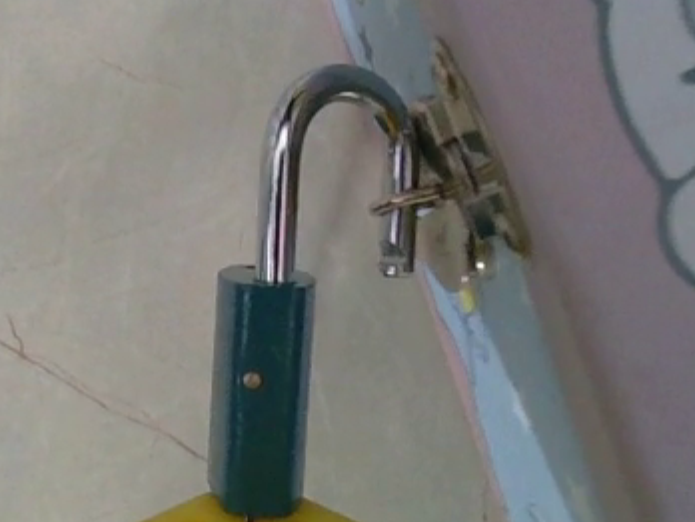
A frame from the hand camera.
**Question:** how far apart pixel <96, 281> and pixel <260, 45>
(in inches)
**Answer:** approximately 2.0 inches

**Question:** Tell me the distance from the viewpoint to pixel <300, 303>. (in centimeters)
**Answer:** approximately 8.3 centimeters

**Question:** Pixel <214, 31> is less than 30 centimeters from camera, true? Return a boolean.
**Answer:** true

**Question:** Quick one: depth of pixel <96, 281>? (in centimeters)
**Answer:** approximately 13.4 centimeters

